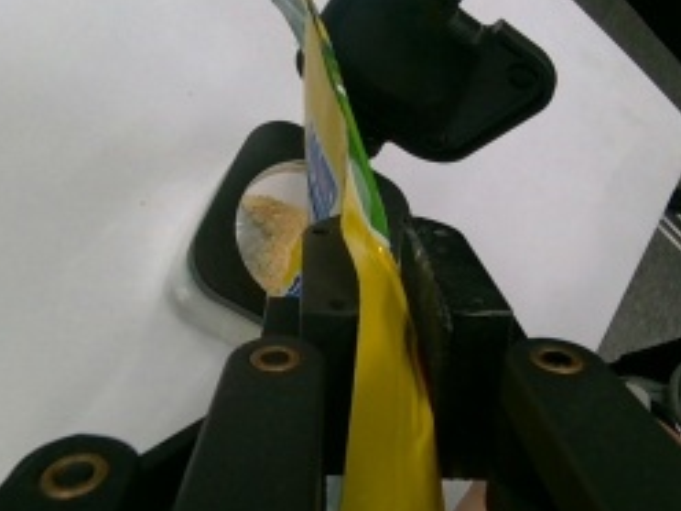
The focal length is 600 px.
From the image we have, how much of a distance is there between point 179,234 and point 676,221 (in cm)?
144.0

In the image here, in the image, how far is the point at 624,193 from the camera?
16.12 inches

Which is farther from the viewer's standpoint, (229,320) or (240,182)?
(229,320)

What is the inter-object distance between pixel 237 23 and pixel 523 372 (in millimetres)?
294

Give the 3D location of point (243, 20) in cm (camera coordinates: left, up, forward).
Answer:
(5.3, 12.7, 32.1)

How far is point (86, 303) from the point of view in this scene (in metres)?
0.262

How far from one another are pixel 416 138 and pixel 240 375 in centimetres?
17.1

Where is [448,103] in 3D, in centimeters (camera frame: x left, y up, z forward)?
(-3.7, 5.2, 20.4)

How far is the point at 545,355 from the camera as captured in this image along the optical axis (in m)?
0.077

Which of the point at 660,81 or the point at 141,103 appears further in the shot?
the point at 660,81

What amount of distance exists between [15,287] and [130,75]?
0.379 ft

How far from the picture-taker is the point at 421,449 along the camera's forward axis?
80 millimetres

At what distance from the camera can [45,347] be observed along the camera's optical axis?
0.251 m

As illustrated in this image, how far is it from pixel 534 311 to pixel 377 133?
18.2 cm

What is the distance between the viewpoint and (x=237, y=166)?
21.8 centimetres

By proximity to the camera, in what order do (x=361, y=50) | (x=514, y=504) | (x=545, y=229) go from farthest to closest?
(x=545, y=229), (x=361, y=50), (x=514, y=504)

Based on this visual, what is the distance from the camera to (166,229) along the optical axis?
0.283 meters

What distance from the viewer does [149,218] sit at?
28.1cm

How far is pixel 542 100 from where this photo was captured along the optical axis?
0.184m

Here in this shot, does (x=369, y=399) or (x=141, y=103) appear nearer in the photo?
(x=369, y=399)

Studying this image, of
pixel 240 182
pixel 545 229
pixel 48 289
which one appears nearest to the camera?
pixel 240 182

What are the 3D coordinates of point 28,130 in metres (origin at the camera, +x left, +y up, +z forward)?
(0.142, 0.057, 0.266)

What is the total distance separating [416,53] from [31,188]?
7.14 inches
